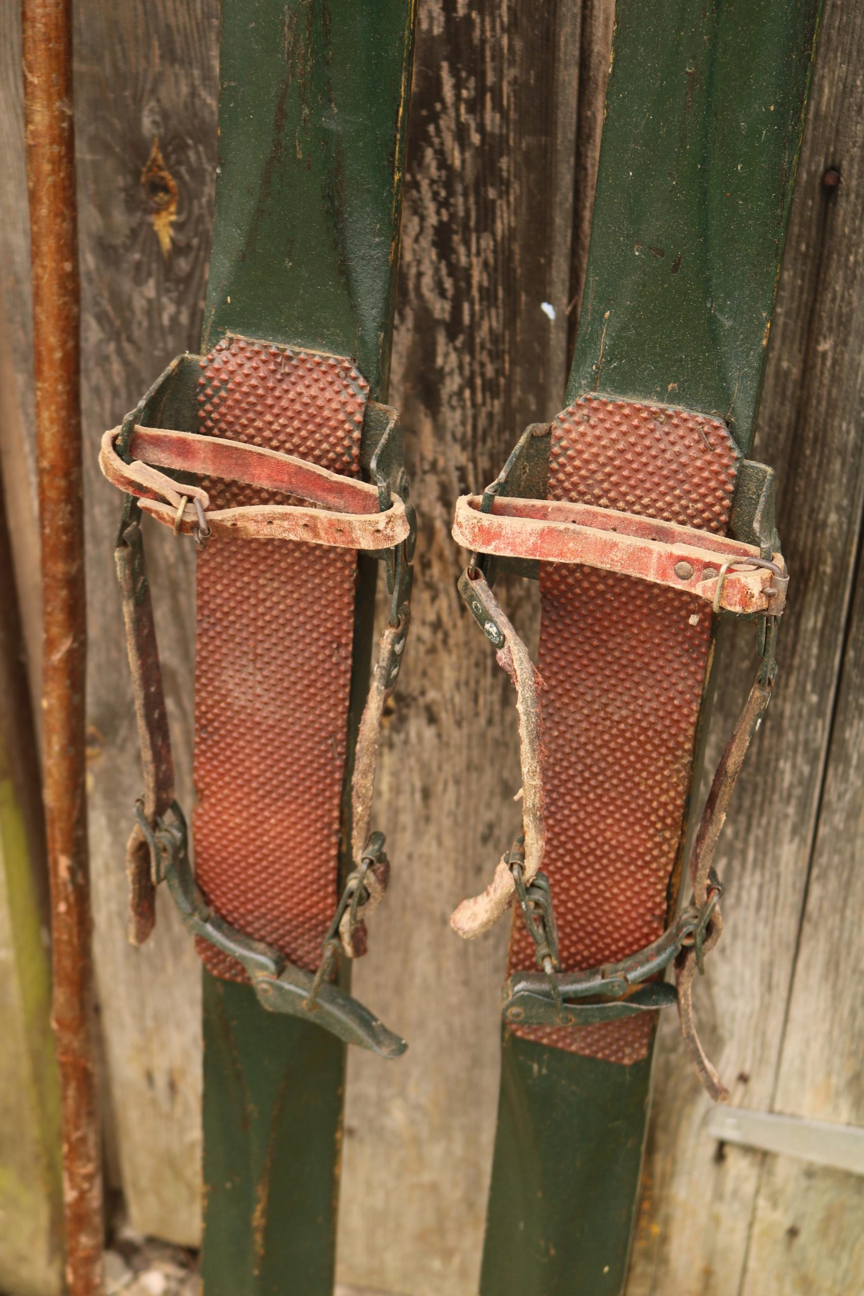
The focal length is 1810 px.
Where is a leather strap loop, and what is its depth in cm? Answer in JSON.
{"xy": [624, 550], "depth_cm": 69.9}
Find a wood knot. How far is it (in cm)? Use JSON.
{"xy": [160, 196], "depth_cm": 84.7}
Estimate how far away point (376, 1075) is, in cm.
105.2
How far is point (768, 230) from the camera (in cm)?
68.7
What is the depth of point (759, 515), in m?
0.706
